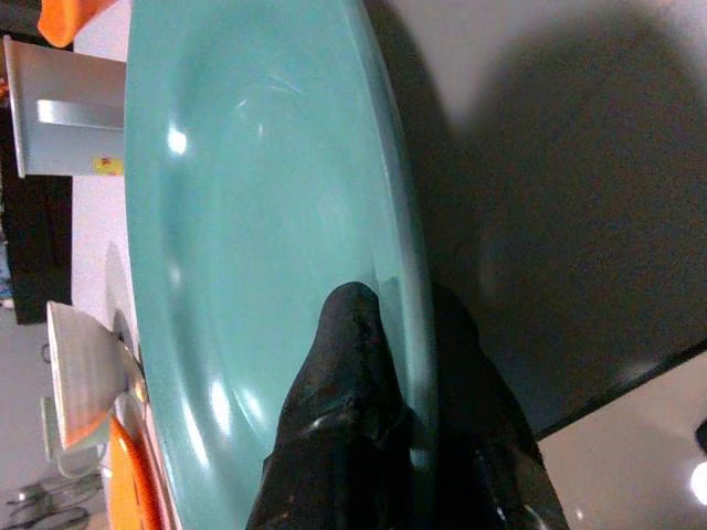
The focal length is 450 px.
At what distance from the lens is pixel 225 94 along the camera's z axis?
0.470 ft

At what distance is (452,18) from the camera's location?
93 millimetres

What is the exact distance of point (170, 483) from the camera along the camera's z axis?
0.632 feet

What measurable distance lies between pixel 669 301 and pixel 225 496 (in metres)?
0.172

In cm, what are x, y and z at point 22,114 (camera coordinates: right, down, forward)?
(-19.1, -8.5, 25.8)

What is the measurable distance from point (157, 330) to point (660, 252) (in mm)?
199

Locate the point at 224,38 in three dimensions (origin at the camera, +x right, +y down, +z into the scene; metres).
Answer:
(-0.037, -0.064, 0.127)

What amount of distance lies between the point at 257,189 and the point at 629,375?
109mm

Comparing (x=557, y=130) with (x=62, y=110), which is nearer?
(x=557, y=130)

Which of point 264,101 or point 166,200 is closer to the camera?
point 264,101

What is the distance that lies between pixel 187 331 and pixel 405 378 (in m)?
0.165

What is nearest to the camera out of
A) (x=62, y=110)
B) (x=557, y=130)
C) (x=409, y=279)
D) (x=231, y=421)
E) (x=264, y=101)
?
(x=409, y=279)

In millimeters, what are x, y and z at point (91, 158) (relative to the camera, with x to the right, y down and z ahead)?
(-173, -68, 295)

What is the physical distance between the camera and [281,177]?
12.7cm

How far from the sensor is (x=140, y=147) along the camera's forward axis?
0.181 m

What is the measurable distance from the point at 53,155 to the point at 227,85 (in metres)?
0.207

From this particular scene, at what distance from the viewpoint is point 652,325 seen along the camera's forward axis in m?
0.072

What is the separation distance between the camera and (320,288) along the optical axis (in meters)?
0.121

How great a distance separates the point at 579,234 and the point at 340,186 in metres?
0.051

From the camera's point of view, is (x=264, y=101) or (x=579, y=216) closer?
(x=579, y=216)

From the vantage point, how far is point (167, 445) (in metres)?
0.197

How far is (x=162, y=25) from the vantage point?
14.7 cm

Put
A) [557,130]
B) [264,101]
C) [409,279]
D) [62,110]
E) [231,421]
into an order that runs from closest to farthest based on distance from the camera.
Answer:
[409,279]
[557,130]
[264,101]
[231,421]
[62,110]
